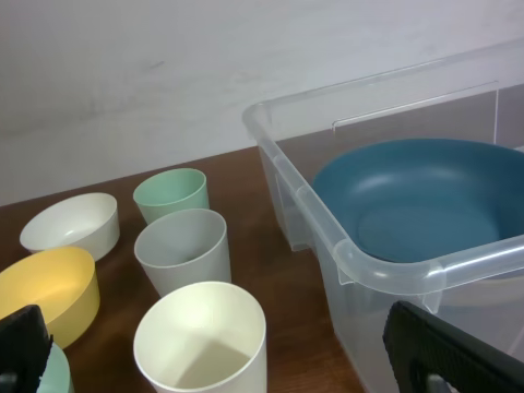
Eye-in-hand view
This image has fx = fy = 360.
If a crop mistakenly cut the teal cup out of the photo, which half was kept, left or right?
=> Right.
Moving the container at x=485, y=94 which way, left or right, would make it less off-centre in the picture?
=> Left.
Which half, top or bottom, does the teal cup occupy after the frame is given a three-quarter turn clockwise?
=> Bottom.
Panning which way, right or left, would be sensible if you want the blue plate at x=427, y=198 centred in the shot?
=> Right.
